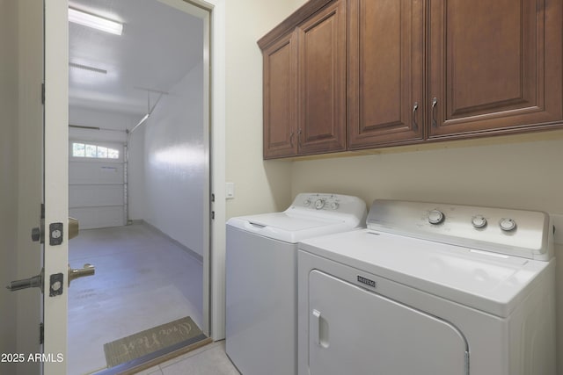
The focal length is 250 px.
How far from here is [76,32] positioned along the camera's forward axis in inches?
113

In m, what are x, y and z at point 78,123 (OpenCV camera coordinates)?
(-4.78, -1.51, 5.95)

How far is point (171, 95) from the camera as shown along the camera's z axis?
15.4ft

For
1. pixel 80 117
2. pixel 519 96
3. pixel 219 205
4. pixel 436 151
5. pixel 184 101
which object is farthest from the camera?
pixel 80 117

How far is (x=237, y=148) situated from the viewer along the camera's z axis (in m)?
1.92

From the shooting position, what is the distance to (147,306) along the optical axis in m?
2.33

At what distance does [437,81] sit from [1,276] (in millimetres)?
1840

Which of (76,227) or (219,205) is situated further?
(219,205)

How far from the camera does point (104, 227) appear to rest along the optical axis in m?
6.26

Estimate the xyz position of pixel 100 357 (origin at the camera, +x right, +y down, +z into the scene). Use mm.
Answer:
(-1188, 1122, 1657)

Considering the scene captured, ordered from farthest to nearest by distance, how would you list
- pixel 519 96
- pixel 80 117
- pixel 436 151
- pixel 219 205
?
pixel 80 117 → pixel 219 205 → pixel 436 151 → pixel 519 96

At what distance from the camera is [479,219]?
1.07 meters

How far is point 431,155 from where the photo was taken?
4.54ft

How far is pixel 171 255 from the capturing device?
13.1 ft

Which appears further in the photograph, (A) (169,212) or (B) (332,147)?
(A) (169,212)

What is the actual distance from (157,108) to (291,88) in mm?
4815

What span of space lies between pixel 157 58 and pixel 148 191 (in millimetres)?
3721

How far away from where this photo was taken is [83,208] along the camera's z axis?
6.05 m

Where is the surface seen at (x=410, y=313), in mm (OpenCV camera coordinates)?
(383, 374, 750)

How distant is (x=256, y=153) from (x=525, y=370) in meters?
1.78

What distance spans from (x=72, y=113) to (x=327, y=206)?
22.5ft

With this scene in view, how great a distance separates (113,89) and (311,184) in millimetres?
4688
